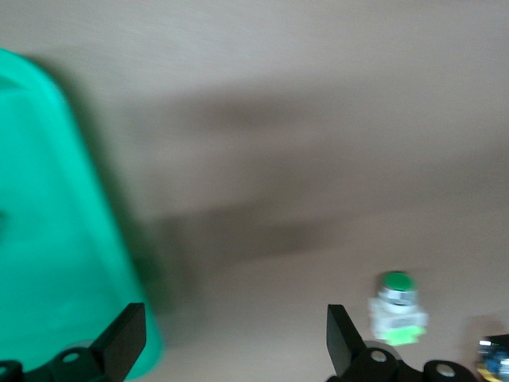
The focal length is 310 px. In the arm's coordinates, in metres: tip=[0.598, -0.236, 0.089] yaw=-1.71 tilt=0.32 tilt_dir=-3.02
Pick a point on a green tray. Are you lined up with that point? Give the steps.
Green tray: pixel (67, 276)
Where the gripper would land: (233, 223)
Offset right in the picture ≈ -0.142 m
Offset up in the picture ≈ -0.040 m
Picture right, in the arm's axes = (cos(yaw), sin(yaw)) = (cos(-1.71), sin(-1.71)) = (-0.139, -0.990)
Picture up, in the arm's axes = (-sin(yaw), cos(yaw)) = (0.990, -0.139)
Move = offset right × picture right + offset up × picture up = -0.142 × (-0.139, -0.990) + (-0.040) × (0.990, -0.139) = (-0.020, 0.146) m
Target = tip + move = (0.598, -0.236) + (-0.020, 0.146) = (0.578, -0.090) m
Distance to move = √((-0.020)² + 0.146²) = 0.147 m
Lined up (within 0.02 m)? 0.147 ≥ 0.02, so no
